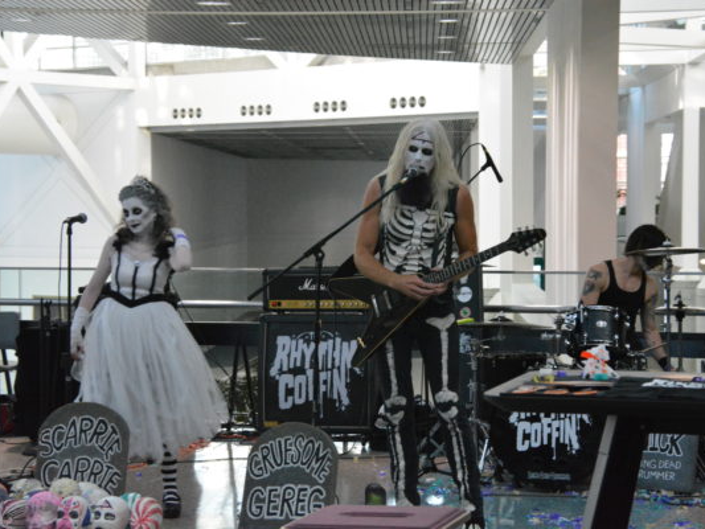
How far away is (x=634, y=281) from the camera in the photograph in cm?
584

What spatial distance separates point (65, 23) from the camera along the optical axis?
13004 millimetres

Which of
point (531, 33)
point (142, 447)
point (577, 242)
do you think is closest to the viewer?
point (142, 447)

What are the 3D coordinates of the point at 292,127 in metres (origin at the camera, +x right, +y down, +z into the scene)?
(-1.14, -2.62, 21.39)

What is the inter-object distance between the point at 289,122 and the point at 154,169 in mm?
3243

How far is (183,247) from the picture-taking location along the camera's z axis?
518cm

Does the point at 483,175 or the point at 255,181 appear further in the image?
the point at 255,181

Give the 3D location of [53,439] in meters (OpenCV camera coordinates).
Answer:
(-1.12, 0.66, 4.21)

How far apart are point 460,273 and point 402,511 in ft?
5.87

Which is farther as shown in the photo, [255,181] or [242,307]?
[255,181]

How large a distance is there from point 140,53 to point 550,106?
43.9ft

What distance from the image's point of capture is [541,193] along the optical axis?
94.5 feet

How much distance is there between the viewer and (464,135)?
904 inches

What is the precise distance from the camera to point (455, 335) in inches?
168

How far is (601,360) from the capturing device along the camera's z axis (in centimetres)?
365

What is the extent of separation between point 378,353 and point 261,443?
695mm

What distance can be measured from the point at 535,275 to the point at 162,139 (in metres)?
15.8

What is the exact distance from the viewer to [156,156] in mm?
22561

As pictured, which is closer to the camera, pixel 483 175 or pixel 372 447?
pixel 372 447

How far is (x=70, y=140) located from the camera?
20.7 m

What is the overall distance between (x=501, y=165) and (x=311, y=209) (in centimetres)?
1493

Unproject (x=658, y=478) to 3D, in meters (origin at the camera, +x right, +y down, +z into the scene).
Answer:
(1.52, 1.06, 5.55)

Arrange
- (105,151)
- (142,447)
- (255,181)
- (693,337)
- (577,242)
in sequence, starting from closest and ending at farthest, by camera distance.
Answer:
(142,447), (693,337), (577,242), (105,151), (255,181)
